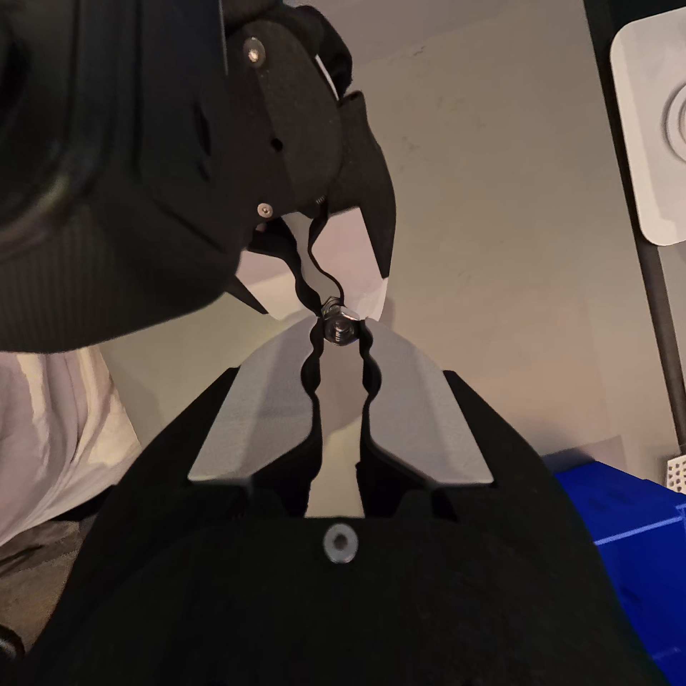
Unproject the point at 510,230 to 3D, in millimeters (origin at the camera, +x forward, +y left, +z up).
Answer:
(307, -178, 119)

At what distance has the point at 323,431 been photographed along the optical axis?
1.034 ft

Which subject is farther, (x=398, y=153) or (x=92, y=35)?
(x=398, y=153)

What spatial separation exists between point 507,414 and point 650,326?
0.189 metres

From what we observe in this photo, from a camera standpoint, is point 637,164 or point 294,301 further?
point 637,164

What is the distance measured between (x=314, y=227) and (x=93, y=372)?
324 mm

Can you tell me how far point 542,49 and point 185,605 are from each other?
0.474 m

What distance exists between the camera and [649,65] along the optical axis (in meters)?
0.294

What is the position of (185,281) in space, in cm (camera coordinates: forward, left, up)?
(3.6, 2.0, 0.8)

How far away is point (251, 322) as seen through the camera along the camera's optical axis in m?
0.301

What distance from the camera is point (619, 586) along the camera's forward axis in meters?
0.352

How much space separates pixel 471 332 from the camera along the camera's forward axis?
31.5cm

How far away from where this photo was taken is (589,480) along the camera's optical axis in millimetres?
302

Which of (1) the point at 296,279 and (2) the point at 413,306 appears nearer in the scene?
(1) the point at 296,279

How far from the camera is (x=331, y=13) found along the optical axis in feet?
0.909

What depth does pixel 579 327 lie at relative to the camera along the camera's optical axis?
0.321 metres

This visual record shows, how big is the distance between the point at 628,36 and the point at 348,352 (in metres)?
0.426
